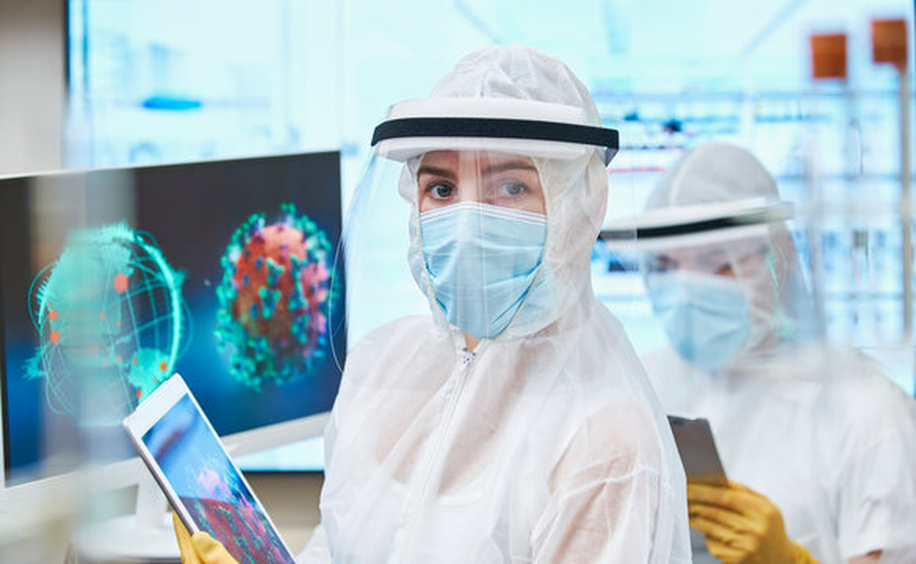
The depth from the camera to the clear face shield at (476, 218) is 1.20 m.
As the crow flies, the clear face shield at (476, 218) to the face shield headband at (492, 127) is 0.09 m.
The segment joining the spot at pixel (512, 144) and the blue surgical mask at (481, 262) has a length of 0.11 m.
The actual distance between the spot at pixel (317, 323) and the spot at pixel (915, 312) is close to 0.77 m.
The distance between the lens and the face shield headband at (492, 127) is 1.18 m.
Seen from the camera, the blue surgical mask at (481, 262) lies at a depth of 1.21 m.
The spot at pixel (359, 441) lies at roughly 1.32 m from the camera.
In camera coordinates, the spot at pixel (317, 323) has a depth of 1.70 m.
